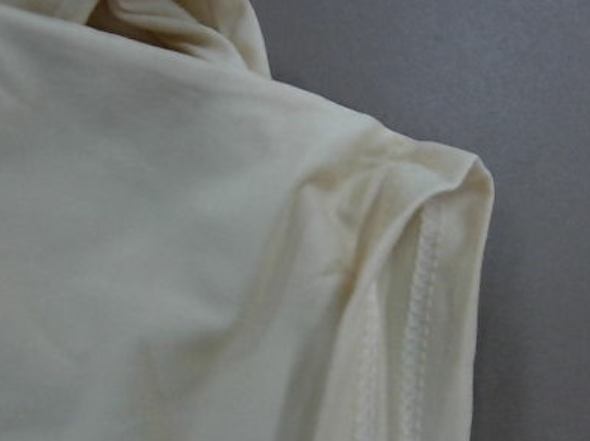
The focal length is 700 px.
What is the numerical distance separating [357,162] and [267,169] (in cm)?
2.5

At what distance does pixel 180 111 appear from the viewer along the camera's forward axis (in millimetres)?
179

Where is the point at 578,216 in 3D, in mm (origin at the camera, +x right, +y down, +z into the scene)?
(85, -1, 203)

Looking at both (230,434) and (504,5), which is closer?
(230,434)

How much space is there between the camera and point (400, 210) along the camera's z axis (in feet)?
0.597

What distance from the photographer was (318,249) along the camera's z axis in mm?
179

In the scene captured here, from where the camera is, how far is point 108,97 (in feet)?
0.588

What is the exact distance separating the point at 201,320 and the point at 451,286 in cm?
6.4

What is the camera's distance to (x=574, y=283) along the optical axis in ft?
0.652

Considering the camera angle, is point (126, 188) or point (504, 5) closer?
point (126, 188)

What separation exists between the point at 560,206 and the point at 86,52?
139 mm

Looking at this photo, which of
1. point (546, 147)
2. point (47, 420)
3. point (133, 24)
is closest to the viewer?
point (47, 420)

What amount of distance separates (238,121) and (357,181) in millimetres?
35

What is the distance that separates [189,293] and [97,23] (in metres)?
0.075

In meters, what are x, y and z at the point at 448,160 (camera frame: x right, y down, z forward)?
(0.042, -0.016, 0.189)

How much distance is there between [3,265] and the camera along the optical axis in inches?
6.79

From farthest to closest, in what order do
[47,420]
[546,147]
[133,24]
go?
1. [546,147]
2. [133,24]
3. [47,420]

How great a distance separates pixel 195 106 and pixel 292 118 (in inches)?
0.97

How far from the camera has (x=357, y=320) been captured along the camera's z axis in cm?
17.7

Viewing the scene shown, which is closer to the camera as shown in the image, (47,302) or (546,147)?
(47,302)

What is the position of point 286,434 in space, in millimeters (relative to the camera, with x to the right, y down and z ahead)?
(-2, 51, 172)

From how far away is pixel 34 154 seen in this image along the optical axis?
180 mm

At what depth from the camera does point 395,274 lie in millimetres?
182
